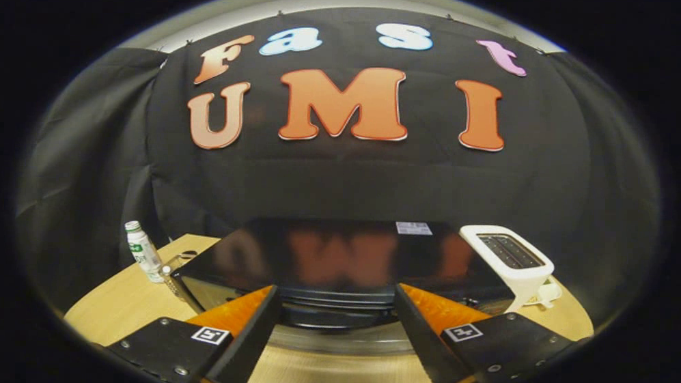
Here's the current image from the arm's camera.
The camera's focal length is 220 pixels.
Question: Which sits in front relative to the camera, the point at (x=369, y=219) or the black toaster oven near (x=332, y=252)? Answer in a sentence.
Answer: It looks like the black toaster oven near (x=332, y=252) is nearer.

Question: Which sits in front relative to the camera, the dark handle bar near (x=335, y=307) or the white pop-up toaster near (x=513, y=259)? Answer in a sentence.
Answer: It looks like the dark handle bar is nearer.

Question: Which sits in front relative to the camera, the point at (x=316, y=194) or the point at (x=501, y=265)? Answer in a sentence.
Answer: It looks like the point at (x=501, y=265) is nearer.

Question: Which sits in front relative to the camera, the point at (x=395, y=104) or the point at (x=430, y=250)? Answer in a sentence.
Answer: It looks like the point at (x=430, y=250) is nearer.

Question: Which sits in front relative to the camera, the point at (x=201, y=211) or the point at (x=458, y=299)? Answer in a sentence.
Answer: It looks like the point at (x=458, y=299) is nearer.

